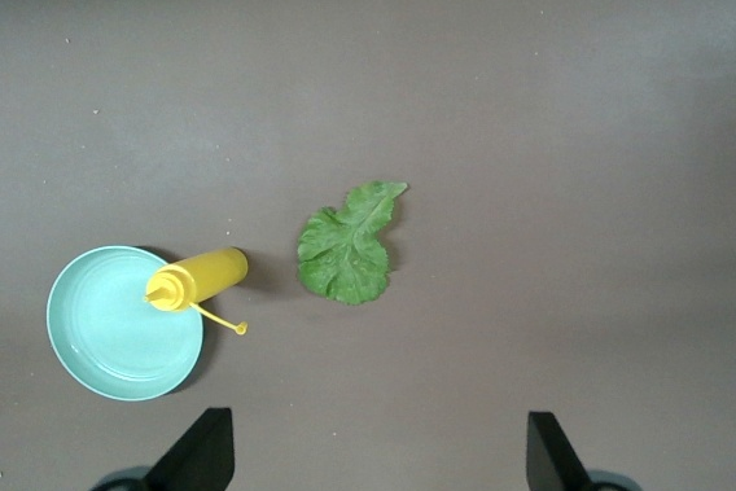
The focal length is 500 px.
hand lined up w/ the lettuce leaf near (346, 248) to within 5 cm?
No.
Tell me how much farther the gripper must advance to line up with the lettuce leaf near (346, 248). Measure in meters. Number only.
0.438
